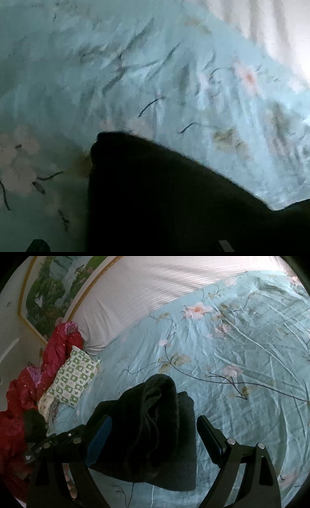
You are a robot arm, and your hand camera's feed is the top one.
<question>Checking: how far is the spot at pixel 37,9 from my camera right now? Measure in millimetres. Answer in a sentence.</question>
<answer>Along the camera's viewing axis, the spot at pixel 37,9 is 285 millimetres out.</answer>
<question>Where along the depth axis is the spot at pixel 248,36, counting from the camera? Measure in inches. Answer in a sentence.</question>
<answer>The camera sees the spot at pixel 248,36 at a depth of 23.2 inches.</answer>
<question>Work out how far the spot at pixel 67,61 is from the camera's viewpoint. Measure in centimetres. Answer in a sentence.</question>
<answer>From where the picture was taken, the spot at pixel 67,61 is about 24.8 centimetres away.</answer>
